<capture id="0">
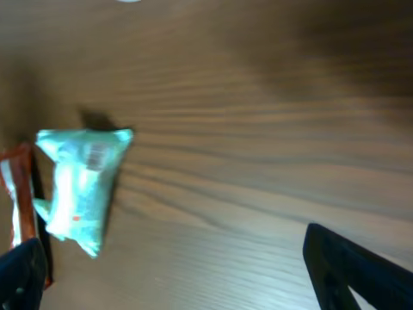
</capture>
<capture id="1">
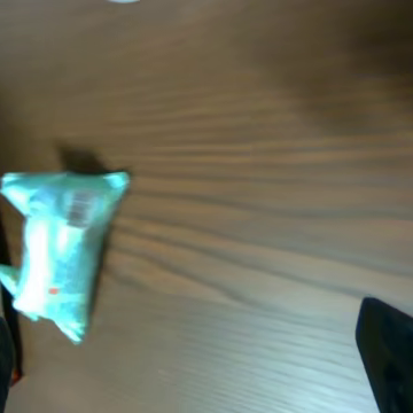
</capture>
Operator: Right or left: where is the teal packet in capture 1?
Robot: left
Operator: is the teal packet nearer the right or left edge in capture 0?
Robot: left
